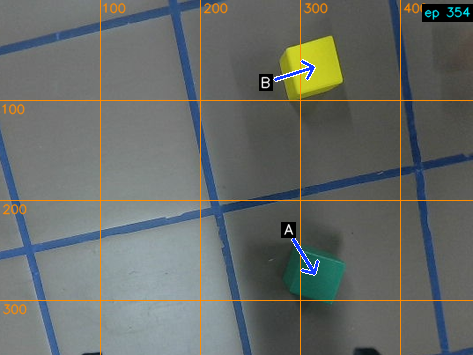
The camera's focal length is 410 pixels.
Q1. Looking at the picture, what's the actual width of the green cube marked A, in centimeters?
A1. Roughly 6.3 cm.

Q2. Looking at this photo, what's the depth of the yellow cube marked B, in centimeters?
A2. Roughly 42.5 cm.

